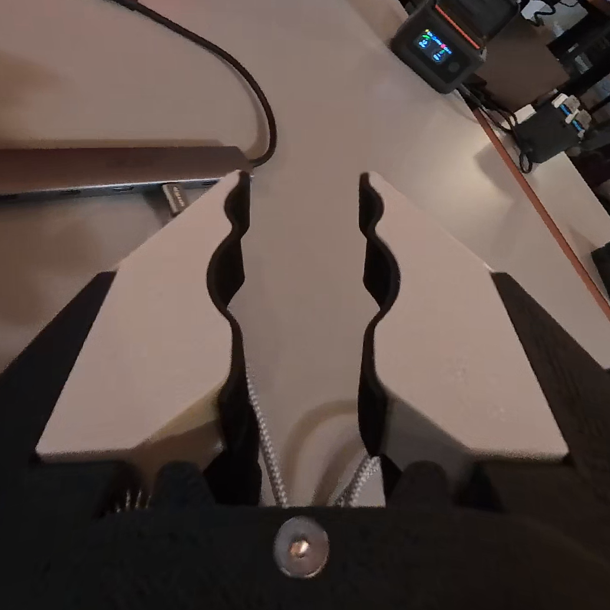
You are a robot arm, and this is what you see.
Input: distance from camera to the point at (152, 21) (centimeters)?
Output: about 24.8cm
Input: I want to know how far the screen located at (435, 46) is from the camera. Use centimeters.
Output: about 39.1cm
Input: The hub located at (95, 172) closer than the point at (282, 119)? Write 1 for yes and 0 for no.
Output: 1
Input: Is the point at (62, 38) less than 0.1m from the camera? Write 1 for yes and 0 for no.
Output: 0
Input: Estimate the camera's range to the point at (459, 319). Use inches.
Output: about 3.3in
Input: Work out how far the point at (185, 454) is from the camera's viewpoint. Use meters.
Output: about 0.074m
